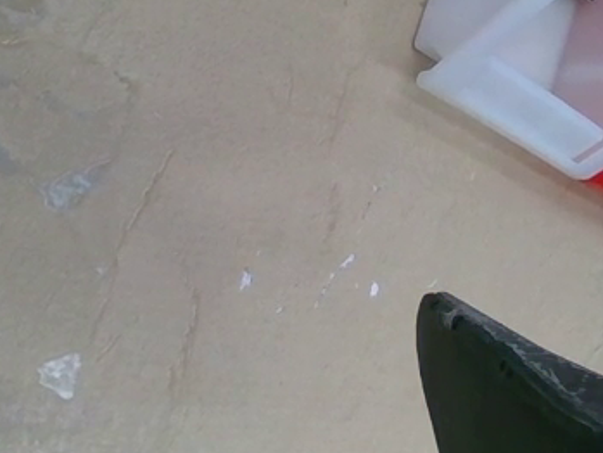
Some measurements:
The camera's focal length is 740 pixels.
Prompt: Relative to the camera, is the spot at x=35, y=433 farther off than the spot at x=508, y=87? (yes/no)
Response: no

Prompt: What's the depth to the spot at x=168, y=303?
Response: 0.297 m

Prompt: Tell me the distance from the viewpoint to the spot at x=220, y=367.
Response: 0.315 m

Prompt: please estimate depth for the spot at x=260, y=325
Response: 0.324 m

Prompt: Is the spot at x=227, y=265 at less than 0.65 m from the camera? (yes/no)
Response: yes

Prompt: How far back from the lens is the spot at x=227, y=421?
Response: 0.320 m

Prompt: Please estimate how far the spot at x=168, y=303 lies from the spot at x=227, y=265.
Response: 0.030 m

